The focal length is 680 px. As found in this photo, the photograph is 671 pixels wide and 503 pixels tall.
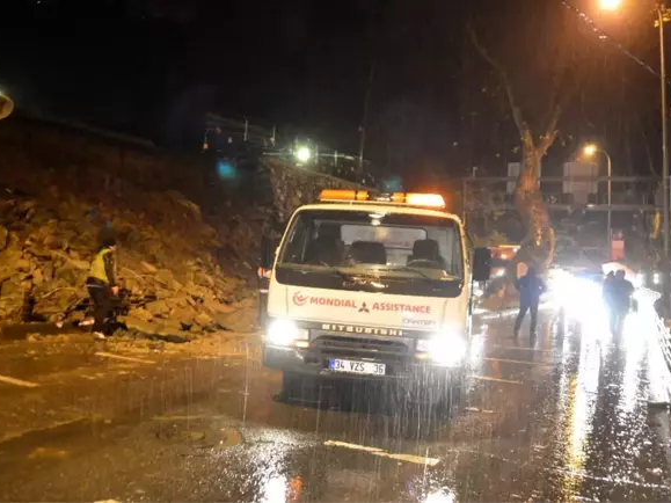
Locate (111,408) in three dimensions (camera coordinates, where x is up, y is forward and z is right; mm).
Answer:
(-1721, 7418, -2452)

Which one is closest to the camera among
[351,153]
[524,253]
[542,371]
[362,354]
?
[362,354]

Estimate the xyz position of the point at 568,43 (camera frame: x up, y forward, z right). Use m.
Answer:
(7.65, 25.24, 8.56)

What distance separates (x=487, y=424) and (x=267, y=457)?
2.87m

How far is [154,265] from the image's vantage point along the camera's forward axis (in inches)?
538

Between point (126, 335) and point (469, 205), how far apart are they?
22.8 m

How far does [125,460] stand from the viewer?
578 centimetres

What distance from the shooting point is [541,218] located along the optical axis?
2849 cm

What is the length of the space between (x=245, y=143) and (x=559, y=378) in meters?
15.9

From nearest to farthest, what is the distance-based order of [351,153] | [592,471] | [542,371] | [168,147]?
[592,471]
[542,371]
[168,147]
[351,153]

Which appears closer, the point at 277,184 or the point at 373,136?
the point at 277,184

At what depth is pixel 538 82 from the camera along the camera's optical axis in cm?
2696

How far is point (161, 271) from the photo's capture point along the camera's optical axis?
13.3 metres

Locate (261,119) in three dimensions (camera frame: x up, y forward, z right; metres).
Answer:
(5.43, 28.08, -3.07)

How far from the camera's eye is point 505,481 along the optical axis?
19.0 feet

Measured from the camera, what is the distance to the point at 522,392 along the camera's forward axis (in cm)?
976

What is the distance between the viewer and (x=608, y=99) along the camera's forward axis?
2836cm

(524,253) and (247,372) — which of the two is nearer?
(247,372)

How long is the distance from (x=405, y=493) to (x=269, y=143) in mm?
21891

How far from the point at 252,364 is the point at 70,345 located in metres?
2.79

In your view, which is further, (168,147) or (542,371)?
(168,147)

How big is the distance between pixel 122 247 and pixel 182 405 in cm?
679

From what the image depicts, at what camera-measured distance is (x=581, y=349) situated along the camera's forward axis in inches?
571
